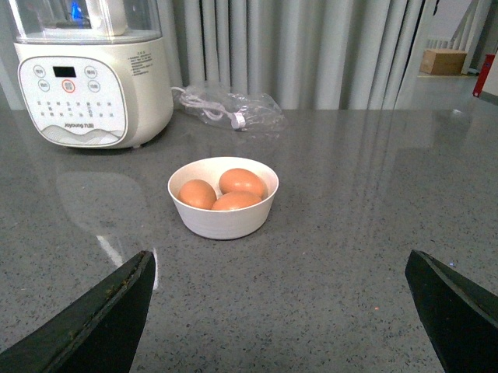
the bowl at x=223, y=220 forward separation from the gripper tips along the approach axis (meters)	0.164
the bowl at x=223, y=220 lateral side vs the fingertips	left
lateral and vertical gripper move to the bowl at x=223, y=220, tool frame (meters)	0.033 left and 0.102 down
